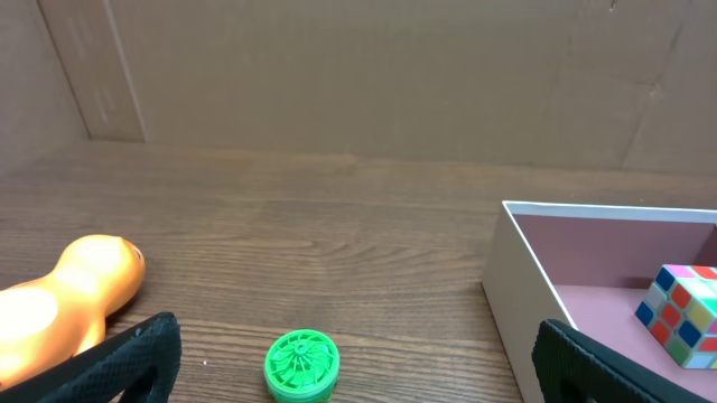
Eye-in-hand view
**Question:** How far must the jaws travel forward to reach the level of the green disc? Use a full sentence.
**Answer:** To be level with the green disc, the gripper must still advance 9.9 cm.

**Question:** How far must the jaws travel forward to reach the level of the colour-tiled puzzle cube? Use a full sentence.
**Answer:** To be level with the colour-tiled puzzle cube, the gripper must still advance 14.5 cm.

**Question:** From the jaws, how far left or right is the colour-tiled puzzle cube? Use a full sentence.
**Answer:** In the left-right direction, the colour-tiled puzzle cube is displaced from the claw by 24.7 cm to the right.

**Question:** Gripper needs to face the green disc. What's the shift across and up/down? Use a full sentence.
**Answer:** Centering the claw on the green disc means moving it 3.8 cm to the left and 13.1 cm down.

